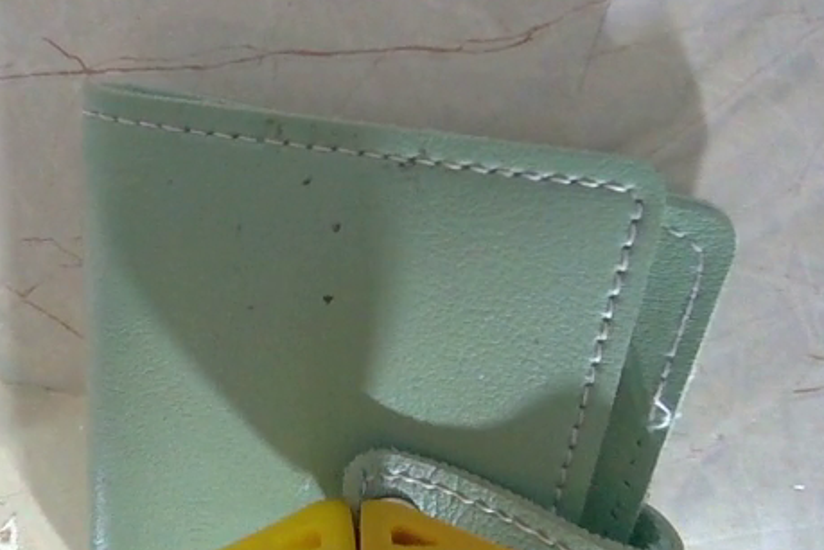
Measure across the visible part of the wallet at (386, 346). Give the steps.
Real size: about 8.0 cm
Edges: (90, 345), (697, 349)
Size in pixels = sqrt((697 - 90)^2 + (349 - 345)^2) = 607 px
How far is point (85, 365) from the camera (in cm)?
11.7
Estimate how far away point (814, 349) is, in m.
0.087
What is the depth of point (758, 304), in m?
0.087
